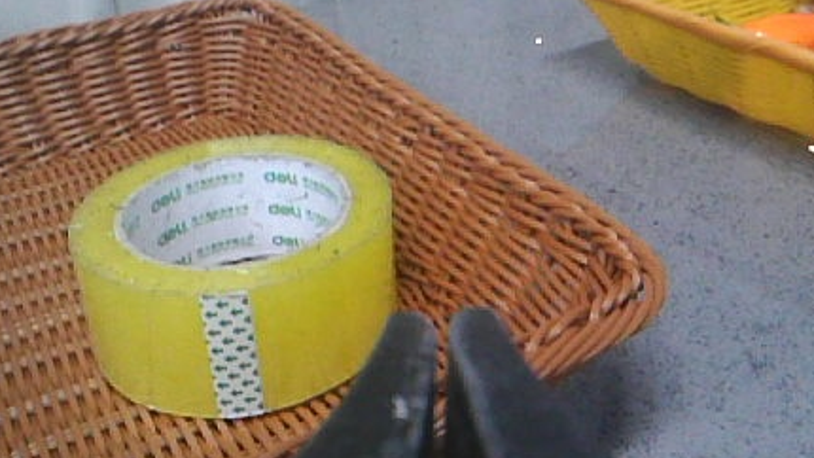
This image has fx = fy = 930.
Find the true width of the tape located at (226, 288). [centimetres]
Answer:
10.2
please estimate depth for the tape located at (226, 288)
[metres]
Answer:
0.280
